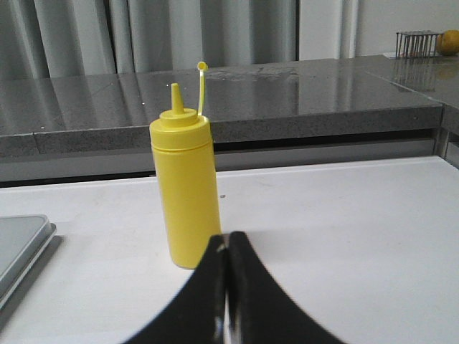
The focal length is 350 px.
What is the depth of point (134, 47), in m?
1.093
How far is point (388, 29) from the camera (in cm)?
108.9
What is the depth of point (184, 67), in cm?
115.8
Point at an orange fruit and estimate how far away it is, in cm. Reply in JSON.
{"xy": [448, 42], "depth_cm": 97.8}
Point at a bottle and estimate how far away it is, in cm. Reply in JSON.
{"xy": [185, 186], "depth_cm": 35.3}
